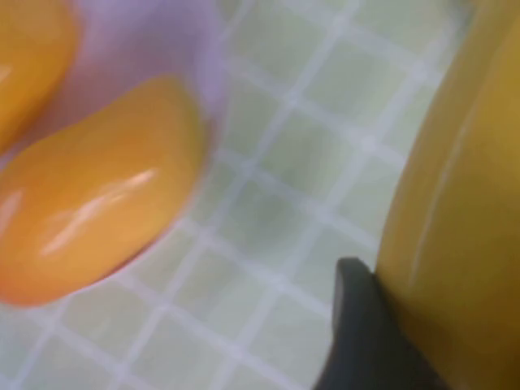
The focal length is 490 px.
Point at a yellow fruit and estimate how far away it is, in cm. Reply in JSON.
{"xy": [93, 192], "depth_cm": 20.4}
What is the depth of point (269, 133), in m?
0.258
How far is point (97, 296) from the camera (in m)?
0.269
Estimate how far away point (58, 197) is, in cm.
20.0
